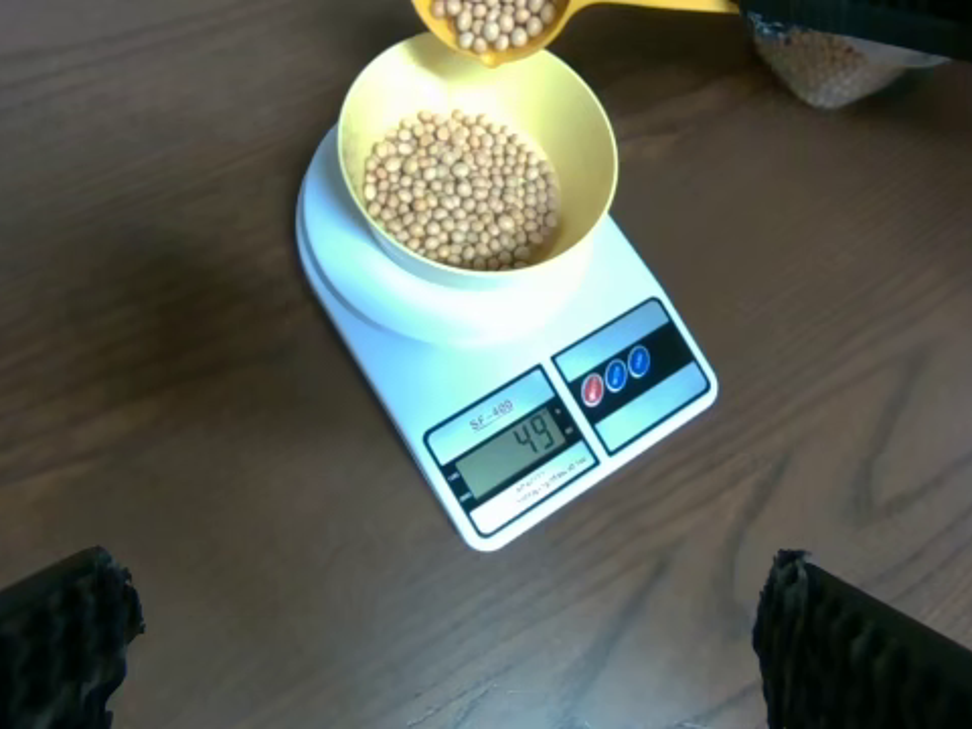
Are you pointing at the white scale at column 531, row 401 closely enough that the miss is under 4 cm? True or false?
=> False
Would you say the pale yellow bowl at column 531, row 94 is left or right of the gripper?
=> Right
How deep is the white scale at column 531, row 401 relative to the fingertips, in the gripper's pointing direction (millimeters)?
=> 201 mm
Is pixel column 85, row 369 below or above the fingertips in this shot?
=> Above
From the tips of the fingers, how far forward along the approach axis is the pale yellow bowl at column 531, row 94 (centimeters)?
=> 26.1 cm
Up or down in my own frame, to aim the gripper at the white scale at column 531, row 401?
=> Down
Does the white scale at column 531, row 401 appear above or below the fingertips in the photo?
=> Above
